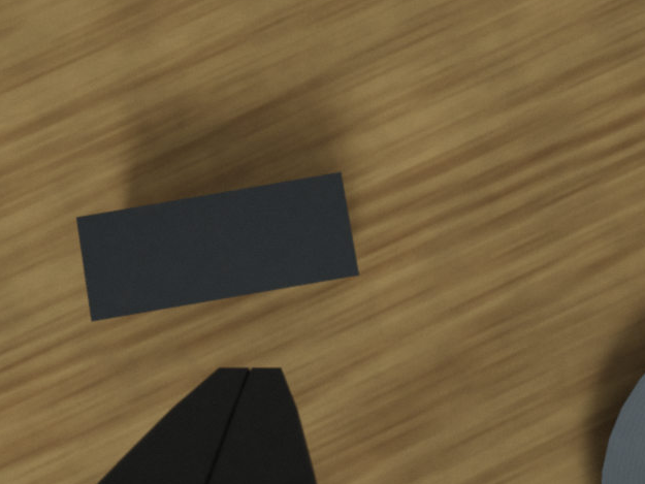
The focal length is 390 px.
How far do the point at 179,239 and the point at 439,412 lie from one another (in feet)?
0.49

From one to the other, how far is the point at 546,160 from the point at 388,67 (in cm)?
9.4

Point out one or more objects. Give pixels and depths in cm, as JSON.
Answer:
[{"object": "block", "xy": [217, 247], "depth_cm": 15.7}]

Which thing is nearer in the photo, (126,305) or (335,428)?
(126,305)

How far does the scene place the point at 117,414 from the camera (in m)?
0.19

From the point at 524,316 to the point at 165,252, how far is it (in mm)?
174

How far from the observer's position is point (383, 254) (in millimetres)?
196

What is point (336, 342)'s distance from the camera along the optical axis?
194 mm

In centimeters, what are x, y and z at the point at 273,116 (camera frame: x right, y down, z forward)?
(-2.5, -6.5, 19.8)

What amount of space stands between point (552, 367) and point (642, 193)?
0.10 m

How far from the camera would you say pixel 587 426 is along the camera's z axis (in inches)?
7.61

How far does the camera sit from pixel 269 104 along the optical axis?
0.652ft

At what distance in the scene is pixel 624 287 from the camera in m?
0.20

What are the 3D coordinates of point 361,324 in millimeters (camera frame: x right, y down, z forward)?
(20, 42, 195)

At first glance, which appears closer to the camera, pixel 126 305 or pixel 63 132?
pixel 126 305

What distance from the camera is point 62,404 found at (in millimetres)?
192

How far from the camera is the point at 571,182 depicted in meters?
0.20
